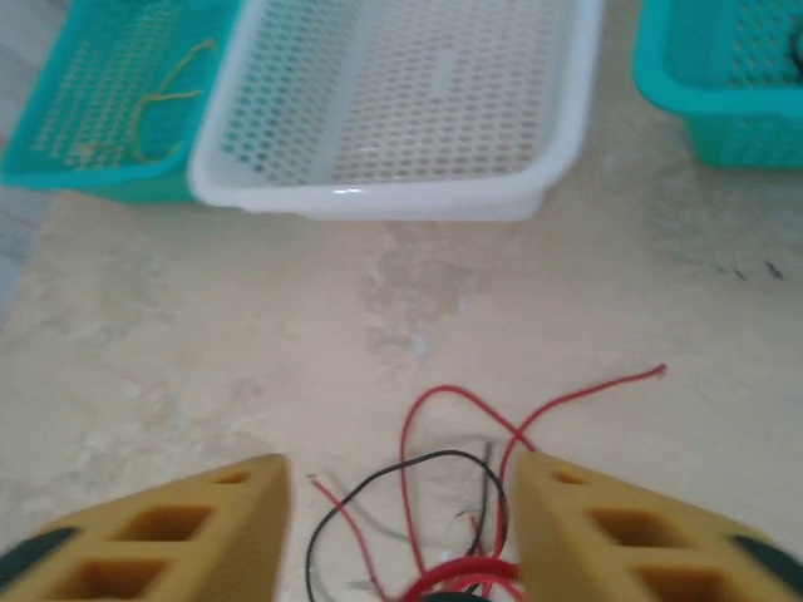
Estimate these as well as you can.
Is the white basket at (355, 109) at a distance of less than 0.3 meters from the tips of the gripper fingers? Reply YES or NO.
NO
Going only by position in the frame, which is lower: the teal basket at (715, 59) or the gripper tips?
The gripper tips
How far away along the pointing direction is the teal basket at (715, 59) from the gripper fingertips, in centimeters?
29.2 centimeters
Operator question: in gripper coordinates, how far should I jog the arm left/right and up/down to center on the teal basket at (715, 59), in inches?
Right: 8.0 inches, up: 2.7 inches
